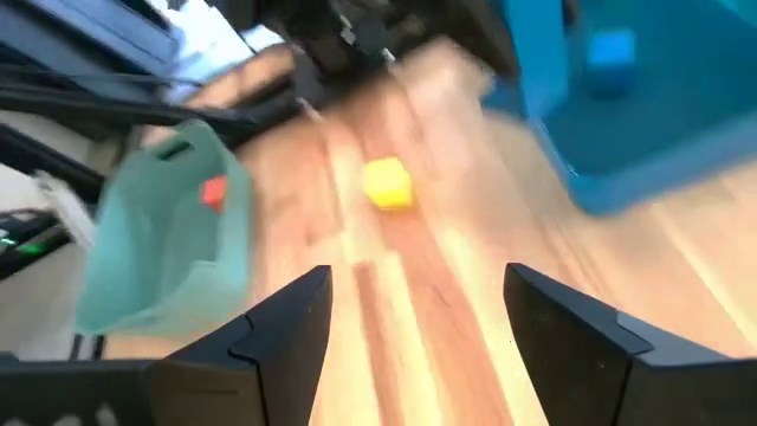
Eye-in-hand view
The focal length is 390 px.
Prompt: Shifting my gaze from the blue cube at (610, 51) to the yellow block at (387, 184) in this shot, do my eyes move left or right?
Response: Left

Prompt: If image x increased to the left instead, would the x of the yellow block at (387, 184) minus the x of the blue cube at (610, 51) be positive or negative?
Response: Positive

